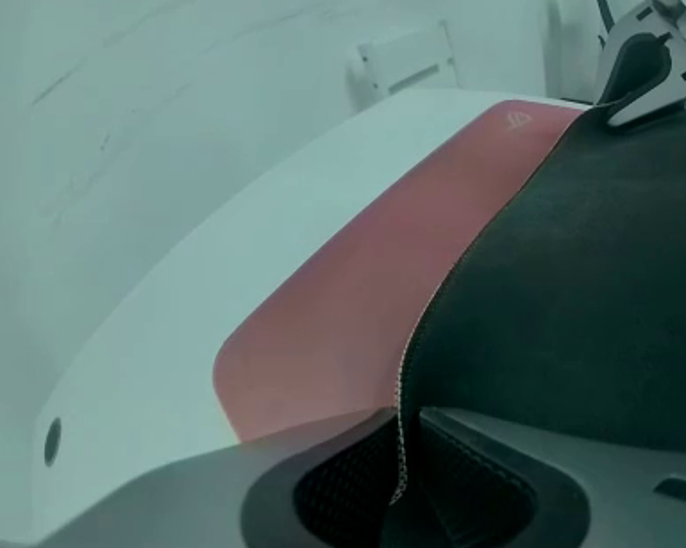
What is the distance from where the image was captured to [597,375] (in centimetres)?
8.7

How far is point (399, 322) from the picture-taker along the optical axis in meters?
0.147

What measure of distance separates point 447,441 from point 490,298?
0.250 ft

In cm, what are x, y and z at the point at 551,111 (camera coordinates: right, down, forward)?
(23.1, -19.5, 22.6)

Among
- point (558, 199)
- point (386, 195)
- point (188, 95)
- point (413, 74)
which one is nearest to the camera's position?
point (558, 199)

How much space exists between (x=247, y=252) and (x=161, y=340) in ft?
0.394

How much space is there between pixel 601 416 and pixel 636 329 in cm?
5.1

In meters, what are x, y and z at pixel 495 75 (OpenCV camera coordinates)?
(0.631, -0.900, 0.913)

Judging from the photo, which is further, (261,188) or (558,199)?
(261,188)

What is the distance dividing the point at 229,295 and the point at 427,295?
0.174 meters

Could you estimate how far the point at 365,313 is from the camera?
0.528ft

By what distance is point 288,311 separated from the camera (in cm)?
18.9

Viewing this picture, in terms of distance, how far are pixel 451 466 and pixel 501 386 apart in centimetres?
4.8

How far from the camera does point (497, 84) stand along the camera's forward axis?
94.3 centimetres

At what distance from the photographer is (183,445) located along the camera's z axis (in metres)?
0.161

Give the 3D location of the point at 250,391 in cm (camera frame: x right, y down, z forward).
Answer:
(-5.9, 7.2, 16.0)

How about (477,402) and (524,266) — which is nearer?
(477,402)

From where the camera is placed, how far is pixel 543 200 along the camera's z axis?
0.143 m

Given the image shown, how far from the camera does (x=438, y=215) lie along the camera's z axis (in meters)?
0.188

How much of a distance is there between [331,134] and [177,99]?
284 millimetres

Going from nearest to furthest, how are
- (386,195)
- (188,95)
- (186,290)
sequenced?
(386,195) < (186,290) < (188,95)

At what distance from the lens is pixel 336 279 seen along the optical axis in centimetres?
18.9

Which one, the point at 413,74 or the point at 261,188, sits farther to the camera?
the point at 413,74
